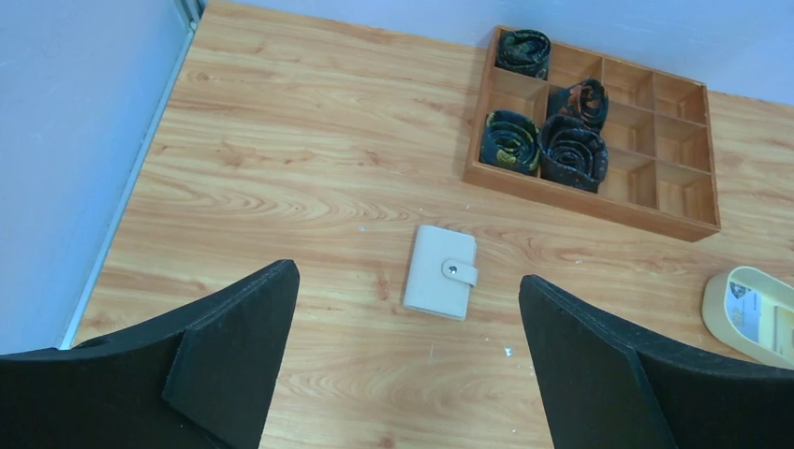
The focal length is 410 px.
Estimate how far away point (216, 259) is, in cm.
48.0
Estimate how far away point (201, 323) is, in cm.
9.3
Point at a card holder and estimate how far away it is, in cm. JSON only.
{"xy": [442, 273], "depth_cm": 49.2}
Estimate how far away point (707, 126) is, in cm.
59.6
